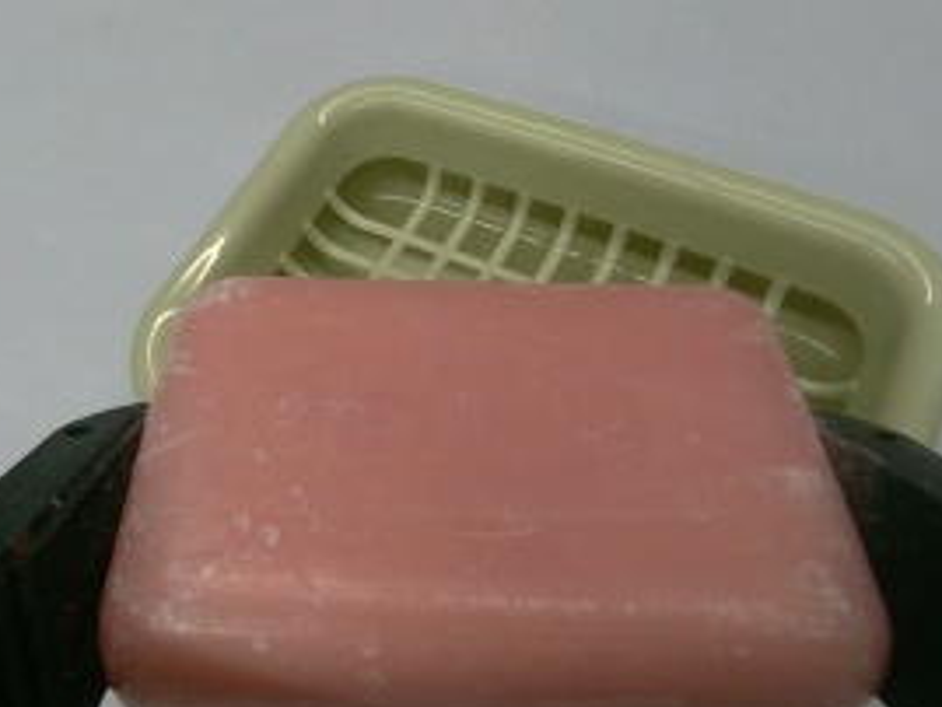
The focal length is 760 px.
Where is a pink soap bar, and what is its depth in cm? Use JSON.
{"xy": [485, 519], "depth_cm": 6.9}
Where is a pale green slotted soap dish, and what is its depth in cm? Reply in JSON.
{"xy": [418, 183], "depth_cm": 15.8}
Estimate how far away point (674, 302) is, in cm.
8.7
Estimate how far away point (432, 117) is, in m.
0.15
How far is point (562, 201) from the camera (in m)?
0.14
